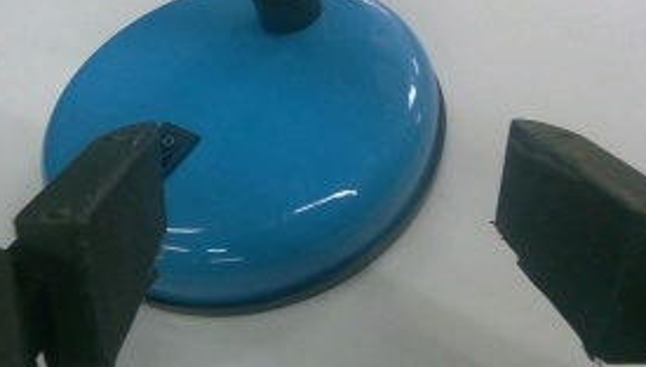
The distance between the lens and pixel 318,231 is 139 mm.
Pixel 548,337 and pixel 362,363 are 48 mm apart.
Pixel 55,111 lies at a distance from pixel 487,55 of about 161 mm.
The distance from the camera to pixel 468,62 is 196 mm.
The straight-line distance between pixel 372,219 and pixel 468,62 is 87 mm.
